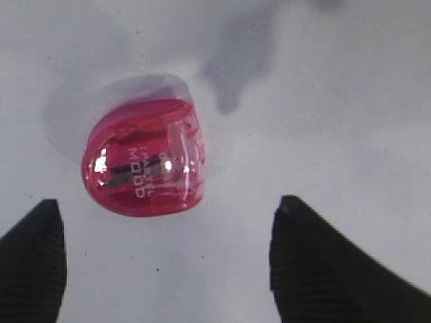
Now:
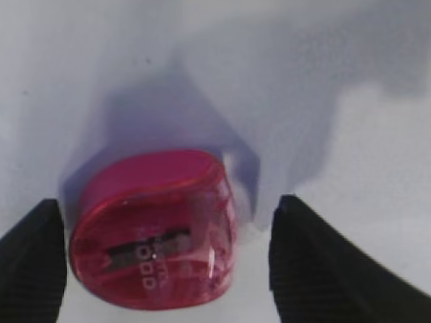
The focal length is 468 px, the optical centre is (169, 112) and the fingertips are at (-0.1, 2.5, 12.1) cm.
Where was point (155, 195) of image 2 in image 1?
[143, 124]
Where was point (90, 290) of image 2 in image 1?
[98, 202]
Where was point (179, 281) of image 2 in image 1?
[163, 192]
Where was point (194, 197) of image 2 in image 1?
[172, 126]
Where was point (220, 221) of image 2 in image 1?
[192, 145]
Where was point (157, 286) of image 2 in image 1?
[146, 195]
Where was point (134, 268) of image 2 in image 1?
[129, 183]
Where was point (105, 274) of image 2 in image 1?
[108, 189]
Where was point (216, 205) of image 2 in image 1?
[189, 133]
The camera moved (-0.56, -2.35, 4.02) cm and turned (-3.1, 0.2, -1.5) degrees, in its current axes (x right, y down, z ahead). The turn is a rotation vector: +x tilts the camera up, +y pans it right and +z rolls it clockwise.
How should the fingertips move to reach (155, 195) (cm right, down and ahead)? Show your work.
In image 1: (143, 124)
Lens distortion: small
With the camera's turn undone = (143, 124) rotated by (3.1, -0.2, 1.5) degrees = (141, 98)
Parallax in y = 98 - 195 = -97 px
Pixels from centre = 98 - 112 = -14 px
Depth = (focal length × move down - pixels from centre × move ahead) / parallax = (468 × (-2.35) - (-14) × 4.02) / (-97) = (-1099.8 - (-56.28)) / (-97) = -1043.52 / (-97) = 10.8 cm
Right of the camera = (x - centre x) × depth / focal length = (155 - 169) × 10.8 / 468 = -0.3 cm
Down from the camera = (y - centre y) × depth / focal length = (195 - 112) × 10.8 / 468 = 1.9 cm
From the fingertips = (right, down, depth) - fingertips = (-0.3, 1.9, 10.8) - (-0.1, 2.5, 12.1) = (-0.2, -0.6, -1.3) cm
Would the fingertips close on that exact spot? maybe
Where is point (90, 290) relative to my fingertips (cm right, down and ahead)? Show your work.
In image 1: (98, 202)
Lens distortion: small
With the camera's turn undone = (98, 202) rotated by (3.1, -0.2, 1.5) degrees = (95, 174)
Parallax in y = 174 - 290 = -116 px
Pixels from centre = 174 - 112 = 62 px
Depth = (focal length × move down - pixels from centre × move ahead) / parallax = (468 × (-2.35) - 62 × 4.02) / (-116) = (-1099.8 - 249.24) / (-116) = -1349.04 / (-116) = 11.6 cm
Right of the camera = (x - centre x) × depth / focal length = (90 - 169) × 11.6 / 468 = -2.0 cm
Down from the camera = (y - centre y) × depth / focal length = (290 - 112) × 11.6 / 468 = 4.4 cm
From the fingertips = (right, down, depth) - fingertips = (-2.0, 4.4, 11.6) - (-0.1, 2.5, 12.1) = (-1.9, 1.9, -0.5) cm
Would the fingertips close on that exact spot? maybe
